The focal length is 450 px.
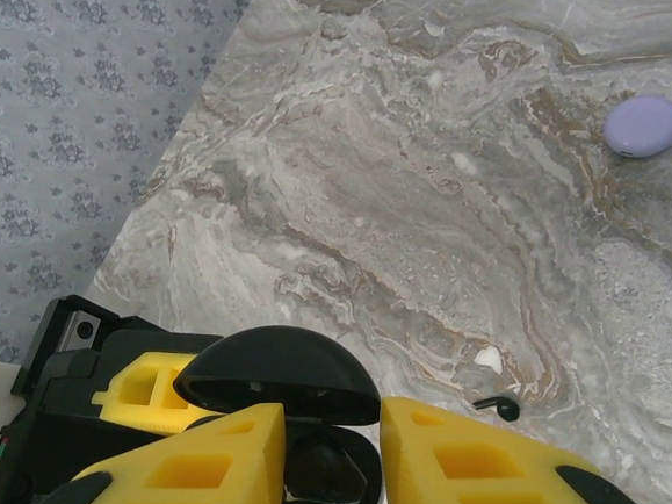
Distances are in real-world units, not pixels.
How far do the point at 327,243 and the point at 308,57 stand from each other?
27.1 cm

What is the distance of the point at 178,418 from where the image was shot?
11.8cm

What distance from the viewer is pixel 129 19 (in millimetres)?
618

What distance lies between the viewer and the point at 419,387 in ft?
1.217

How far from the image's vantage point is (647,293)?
0.321 m

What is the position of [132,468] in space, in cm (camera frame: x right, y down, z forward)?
(-3.0, 3.1, 6.5)

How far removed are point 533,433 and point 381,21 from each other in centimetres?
47.1

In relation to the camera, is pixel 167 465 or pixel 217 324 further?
pixel 217 324

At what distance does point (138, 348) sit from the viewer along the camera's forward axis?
0.130 m

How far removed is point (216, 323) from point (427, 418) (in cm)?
44.1

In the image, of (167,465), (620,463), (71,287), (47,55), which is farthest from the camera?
(71,287)

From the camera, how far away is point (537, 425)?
323 millimetres

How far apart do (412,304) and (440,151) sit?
0.504 ft

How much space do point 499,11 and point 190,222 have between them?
0.426 m

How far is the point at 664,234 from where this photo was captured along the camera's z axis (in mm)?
329

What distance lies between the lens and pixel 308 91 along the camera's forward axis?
0.559 meters

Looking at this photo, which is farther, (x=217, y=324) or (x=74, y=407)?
(x=217, y=324)

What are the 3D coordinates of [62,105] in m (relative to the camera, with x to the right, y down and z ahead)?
(-0.360, -0.193, 0.583)

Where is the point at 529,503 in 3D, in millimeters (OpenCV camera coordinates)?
(25, 32, 58)

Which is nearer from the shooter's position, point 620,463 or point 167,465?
point 167,465

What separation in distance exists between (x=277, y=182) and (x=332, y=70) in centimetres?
15.8

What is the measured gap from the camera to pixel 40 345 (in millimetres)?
146

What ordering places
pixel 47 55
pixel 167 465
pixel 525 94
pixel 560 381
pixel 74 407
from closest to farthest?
pixel 167 465 → pixel 74 407 → pixel 560 381 → pixel 525 94 → pixel 47 55
